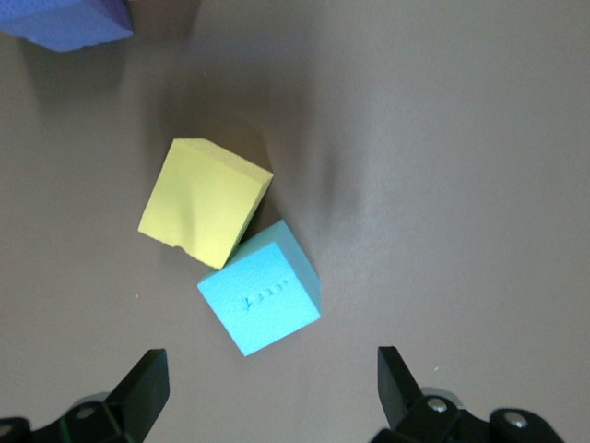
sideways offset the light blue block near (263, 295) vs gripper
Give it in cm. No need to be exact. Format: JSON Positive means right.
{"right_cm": -1}

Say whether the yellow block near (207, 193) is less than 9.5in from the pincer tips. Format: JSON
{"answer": true}

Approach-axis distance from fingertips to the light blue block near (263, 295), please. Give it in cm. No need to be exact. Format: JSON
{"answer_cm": 6}

